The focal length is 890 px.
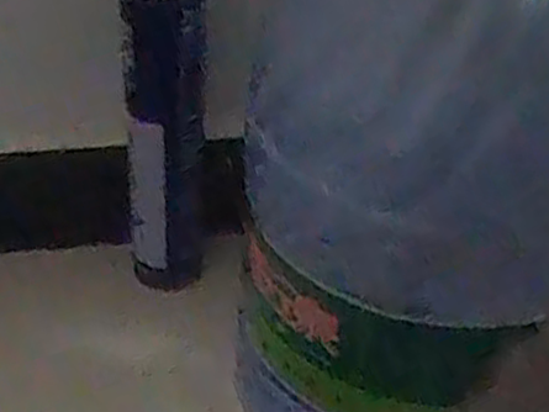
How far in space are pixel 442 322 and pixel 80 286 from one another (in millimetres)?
388

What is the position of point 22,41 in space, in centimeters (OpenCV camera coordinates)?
(-18.9, -12.4, 65.5)

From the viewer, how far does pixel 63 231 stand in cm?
79.8

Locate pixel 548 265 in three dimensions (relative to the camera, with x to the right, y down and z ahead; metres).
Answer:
(0.140, 0.031, 0.470)

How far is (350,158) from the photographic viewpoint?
0.453m

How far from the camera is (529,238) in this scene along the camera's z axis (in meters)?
0.466

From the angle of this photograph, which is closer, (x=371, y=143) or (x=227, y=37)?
(x=371, y=143)

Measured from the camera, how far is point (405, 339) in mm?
492

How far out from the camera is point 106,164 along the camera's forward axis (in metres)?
0.763

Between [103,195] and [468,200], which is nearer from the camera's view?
[468,200]

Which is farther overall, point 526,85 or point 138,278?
point 138,278

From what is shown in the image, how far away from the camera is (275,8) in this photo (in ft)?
2.192

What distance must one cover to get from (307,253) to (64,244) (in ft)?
1.284

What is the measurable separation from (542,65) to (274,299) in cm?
20.7

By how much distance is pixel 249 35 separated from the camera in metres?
0.685

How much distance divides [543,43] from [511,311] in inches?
5.44

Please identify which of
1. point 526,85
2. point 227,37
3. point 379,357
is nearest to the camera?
point 526,85

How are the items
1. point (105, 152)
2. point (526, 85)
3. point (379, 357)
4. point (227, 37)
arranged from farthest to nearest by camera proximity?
point (105, 152) → point (227, 37) → point (379, 357) → point (526, 85)

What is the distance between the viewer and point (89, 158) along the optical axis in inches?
29.69

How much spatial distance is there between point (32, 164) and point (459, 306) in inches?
16.51

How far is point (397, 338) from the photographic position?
495 millimetres

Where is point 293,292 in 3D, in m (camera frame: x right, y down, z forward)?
(0.010, 0.051, 0.523)

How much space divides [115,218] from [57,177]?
68 millimetres
